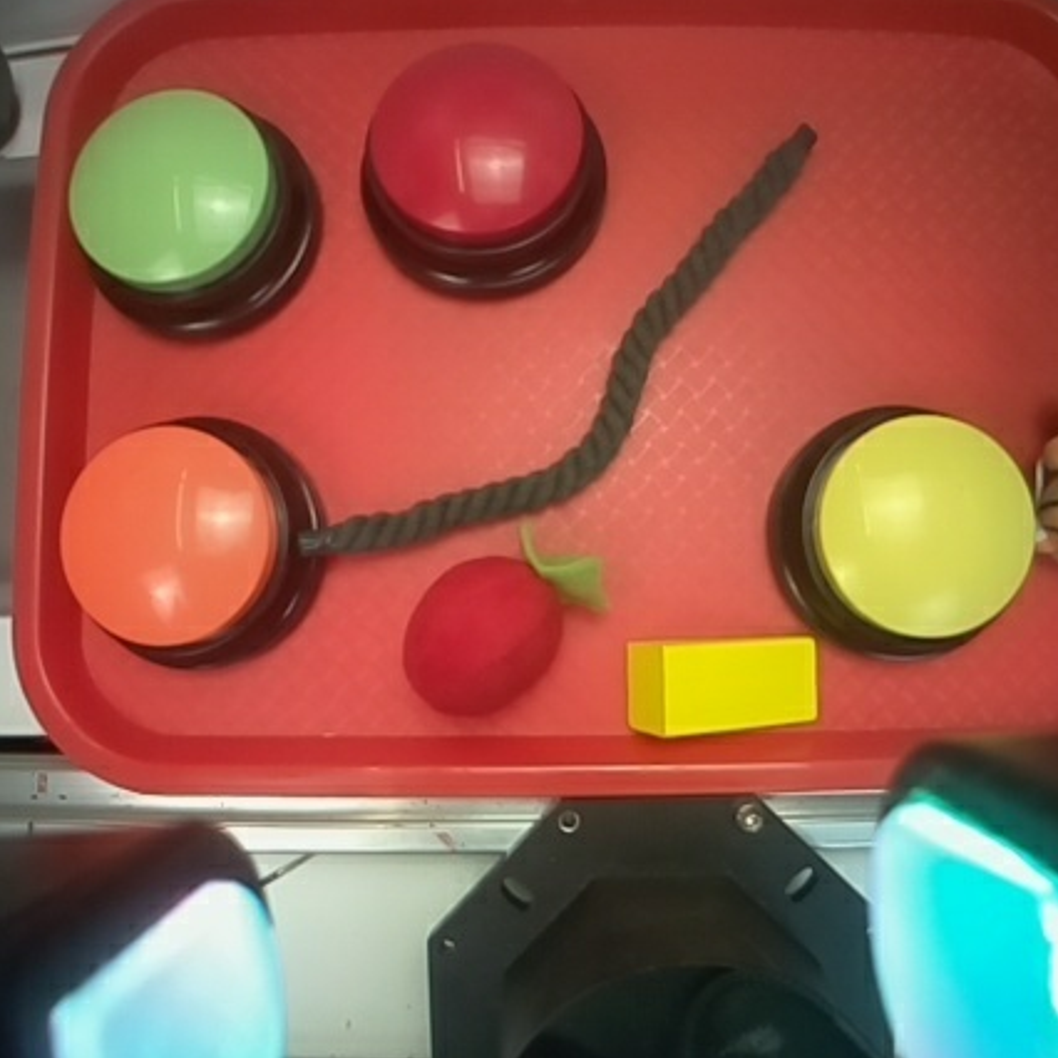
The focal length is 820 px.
Do you know how wide the fuzzy red ball is?
Roughly 5.5 cm.

How far into the scene is the tray, counting from the camera?
Roughly 30.1 cm.

I'd like the distance from the camera to the orange button located at (175, 537).
Roughly 25.6 cm.

Give me the direct distance from the orange button located at (175, 537) to the green button located at (180, 192).
Roughly 11.5 cm.

